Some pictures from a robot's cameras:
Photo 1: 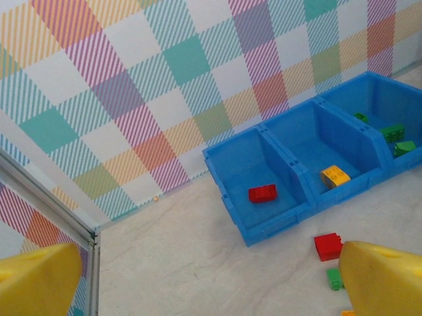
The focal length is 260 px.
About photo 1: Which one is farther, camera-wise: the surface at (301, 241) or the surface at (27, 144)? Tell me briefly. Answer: the surface at (27, 144)
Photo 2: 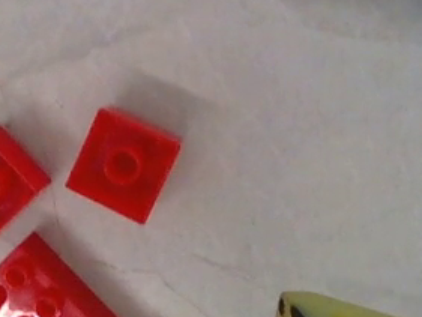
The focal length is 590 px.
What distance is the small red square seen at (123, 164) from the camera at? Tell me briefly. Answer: Looks like 20.9 centimeters.
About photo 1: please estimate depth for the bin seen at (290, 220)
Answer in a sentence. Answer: The depth is 49.5 centimeters.
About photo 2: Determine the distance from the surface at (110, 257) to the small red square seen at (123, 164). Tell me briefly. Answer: Roughly 4.7 centimeters.
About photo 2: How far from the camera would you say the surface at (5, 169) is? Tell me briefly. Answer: 20.9 centimeters or so.
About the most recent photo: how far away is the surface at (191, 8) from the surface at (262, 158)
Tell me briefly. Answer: Around 6.2 centimeters.
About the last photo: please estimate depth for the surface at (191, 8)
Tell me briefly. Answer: Maybe 22.0 centimeters.
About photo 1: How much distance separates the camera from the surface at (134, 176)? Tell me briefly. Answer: Approximately 70.9 centimeters.
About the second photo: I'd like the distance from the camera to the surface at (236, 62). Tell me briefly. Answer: 22.3 centimeters, roughly.
